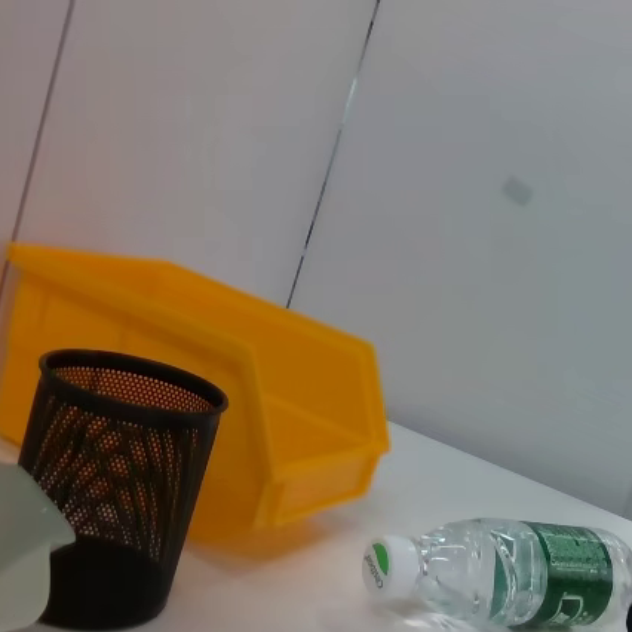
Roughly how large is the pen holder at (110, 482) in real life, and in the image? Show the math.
Actual size ≈ 12.7 cm
Edges: (78, 630), (139, 358)
Apparent size = √((139 − 78)² + (630 − 358)²) = 279 px
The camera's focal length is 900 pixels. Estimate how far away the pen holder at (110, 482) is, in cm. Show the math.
Depth = focal length × actual size / apparent size = 900 × 12.7 / 279 = 41.0 cm
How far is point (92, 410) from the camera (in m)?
0.371
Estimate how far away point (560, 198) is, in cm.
88.4
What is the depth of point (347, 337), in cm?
59.3
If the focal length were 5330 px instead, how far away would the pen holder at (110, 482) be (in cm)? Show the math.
Depth = focal length × actual size / apparent size = 5330 × 12.7 / 279 = 242.6 cm
